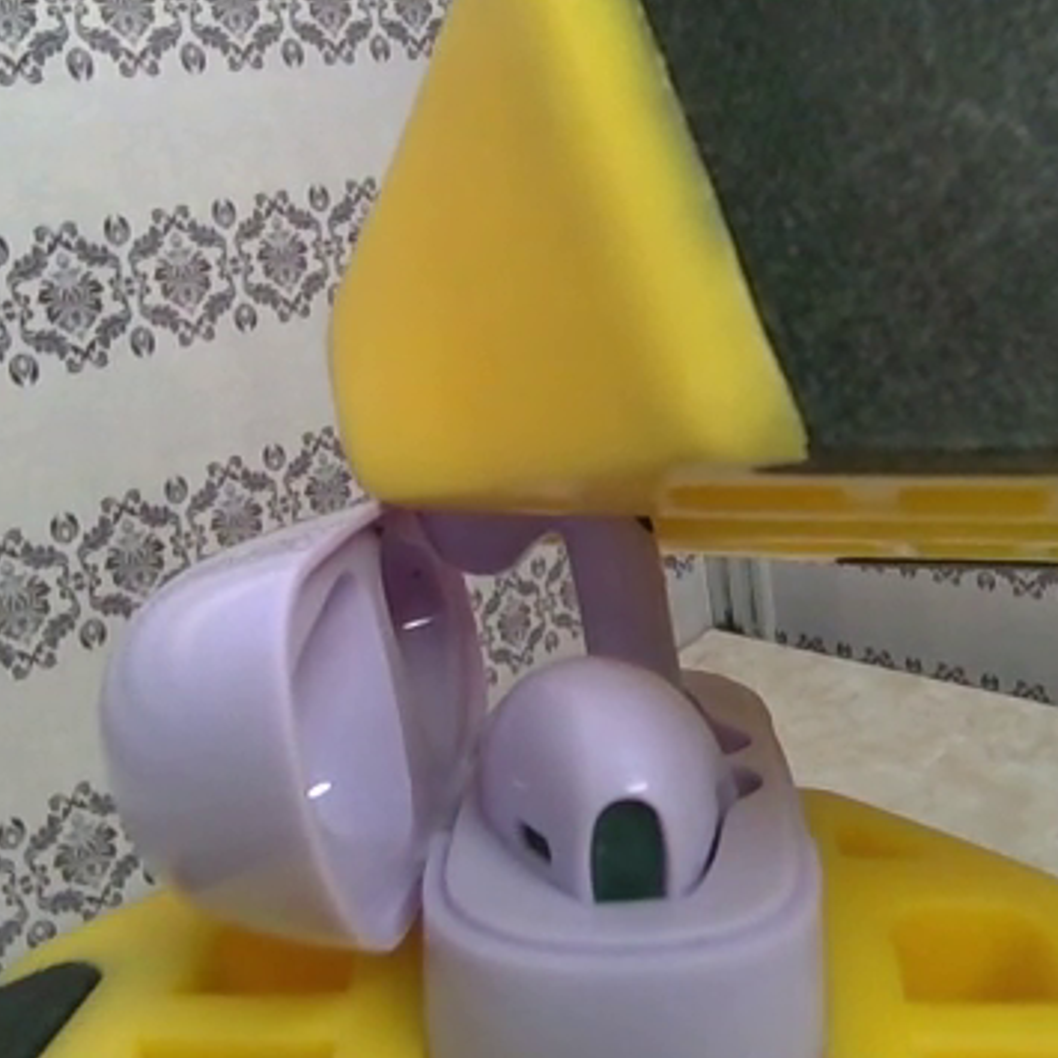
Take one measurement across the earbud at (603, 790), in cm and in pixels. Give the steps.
True span ≈ 1.3 cm
Edge pixels: (603, 660), (603, 901)
Apparent span = 901 - 660 = 241 px
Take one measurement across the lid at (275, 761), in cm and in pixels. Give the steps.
True span ≈ 2.3 cm
Edge pixels: (231, 918), (347, 511)
Apparent span = sqrt((347 - 231)^2 + (918 - 511)^2) = 423 px
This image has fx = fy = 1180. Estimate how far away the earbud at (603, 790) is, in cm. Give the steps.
Depth = focal length * true span / apparent span = 1180 * 1.3 / 241 = 6.4 cm
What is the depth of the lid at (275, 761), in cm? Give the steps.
Depth = focal length * true span / apparent span = 1180 * 2.3 / 423 = 6.4 cm
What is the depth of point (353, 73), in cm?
66.9
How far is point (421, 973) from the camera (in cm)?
6.5
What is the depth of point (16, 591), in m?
0.546
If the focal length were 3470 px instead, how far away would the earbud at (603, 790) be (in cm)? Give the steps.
Depth = focal length * true span / apparent span = 3470 * 1.3 / 241 = 18.7 cm
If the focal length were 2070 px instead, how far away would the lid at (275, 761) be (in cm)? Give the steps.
Depth = focal length * true span / apparent span = 2070 * 2.3 / 423 = 11.3 cm
